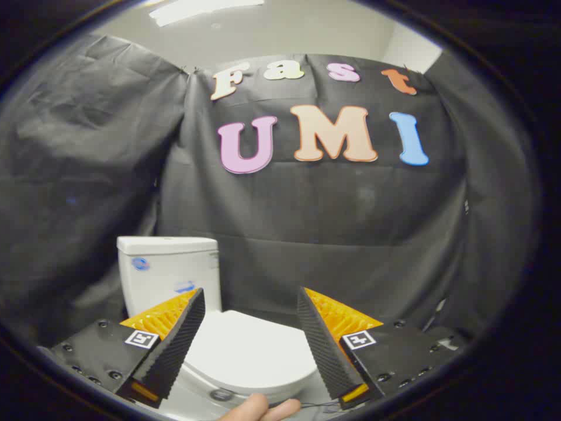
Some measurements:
- Say the depth of the white tank at pixel (168,272). In inches, please. Leave out the unit.
= 16.8
- What's nearer the camera in this picture, the surface at (283,228) or the surface at (222,313)?
= surface at (222,313)
- Please identify which of the surface at (112,203) and the surface at (236,347) is nearest the camera.
= surface at (236,347)
- Could you tell me how far apart the white tank at pixel (168,272) and the surface at (283,228) really are, in inches? Leave out the unit.
= 18.5
- How far away does the surface at (365,304) sit from the point where this was shot, in inches? Leave out the unit.
= 25.0
- Which one is deeper in the image, the surface at (360,173) or the surface at (243,206)?
= surface at (243,206)
